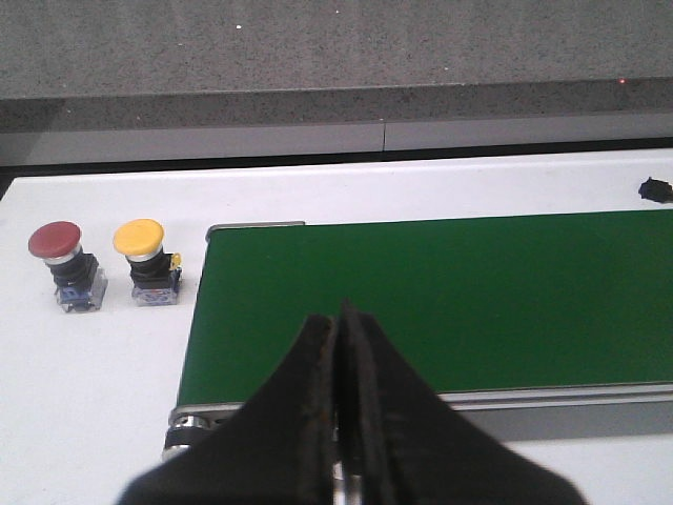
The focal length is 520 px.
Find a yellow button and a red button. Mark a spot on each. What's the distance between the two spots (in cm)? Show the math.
Yellow button: pixel (139, 237), depth ≈ 40.3 cm
Red button: pixel (55, 239), depth ≈ 40.1 cm
Difference in the image plane ≈ 6.3 cm
Depth difference = 40.3 - 40.1 = 0.2 cm
Total distance = √(difference in the image plane² + depth difference²) = √(6.3² + 0.2²) = 6.3 cm
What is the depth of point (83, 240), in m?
0.51
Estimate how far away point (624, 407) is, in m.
0.34
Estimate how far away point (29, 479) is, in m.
0.35
